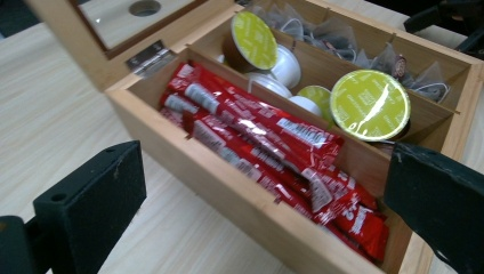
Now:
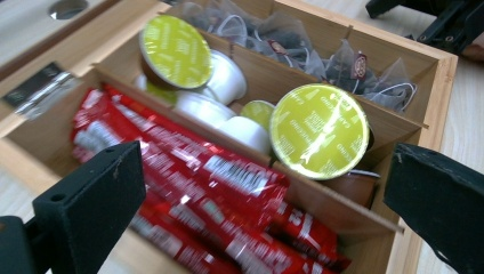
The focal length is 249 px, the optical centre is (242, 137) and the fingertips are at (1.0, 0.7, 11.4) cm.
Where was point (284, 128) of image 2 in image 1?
[342, 100]
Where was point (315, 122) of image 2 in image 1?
[367, 97]
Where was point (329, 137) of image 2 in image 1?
[377, 110]
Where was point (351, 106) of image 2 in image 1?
[396, 88]
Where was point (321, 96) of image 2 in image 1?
[372, 79]
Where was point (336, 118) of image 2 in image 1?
[384, 95]
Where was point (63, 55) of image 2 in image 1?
[167, 35]
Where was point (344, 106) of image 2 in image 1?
[390, 88]
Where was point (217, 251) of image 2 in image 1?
[287, 183]
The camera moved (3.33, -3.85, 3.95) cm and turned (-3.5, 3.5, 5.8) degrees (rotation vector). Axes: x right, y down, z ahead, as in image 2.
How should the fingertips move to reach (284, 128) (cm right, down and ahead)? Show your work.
Match in image 1: (342, 100)
Lens distortion: small
With the camera's turn undone = (342, 100) rotated by (3.5, -3.5, -5.8) degrees = (321, 76)
Parallax in y = 76 − 128 = -52 px
Pixels from centre = 76 − 137 = -61 px
Depth = (focal length × move down − pixels from centre × move ahead) / parallax = (249 × (-3.85) − (-61) × 3.95) / (-52) = (-958.65 − (-240.95)) / (-52) = -717.7 / (-52) = 13.8 cm
Right of the camera = (x − centre x) × depth / focal length = (284 − 242) × 13.8 / 249 = 2.3 cm
Down from the camera = (y − centre y) × depth / focal length = (128 − 137) × 13.8 / 249 = -0.5 cm
From the fingertips = (right, down, depth) − fingertips = (2.3, -0.5, 13.8) − (1.0, 0.7, 11.4) = (1.3, -1.2, 2.4) cm
Between the fingers? no
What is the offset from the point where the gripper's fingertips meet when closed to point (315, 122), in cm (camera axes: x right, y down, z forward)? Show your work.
Match in image 1: (367, 97)
Lens distortion: small
With the camera's turn undone = (367, 97) rotated by (3.5, -3.5, -5.8) degrees = (345, 71)
Parallax in y = 71 − 122 = -51 px
Pixels from centre = 71 − 137 = -66 px
Depth = (focal length × move down − pixels from centre × move ahead) / parallax = (249 × (-3.85) − (-66) × 3.95) / (-51) = (-958.65 − (-260.7)) / (-51) = -697.95 / (-51) = 13.7 cm
Right of the camera = (x − centre x) × depth / focal length = (315 − 242) × 13.7 / 249 = 4.0 cm
Down from the camera = (y − centre y) × depth / focal length = (122 − 137) × 13.7 / 249 = -0.8 cm
From the fingertips = (right, down, depth) − fingertips = (4.0, -0.8, 13.7) − (1.0, 0.7, 11.4) = (3.0, -1.5, 2.3) cm
Between the fingers? no
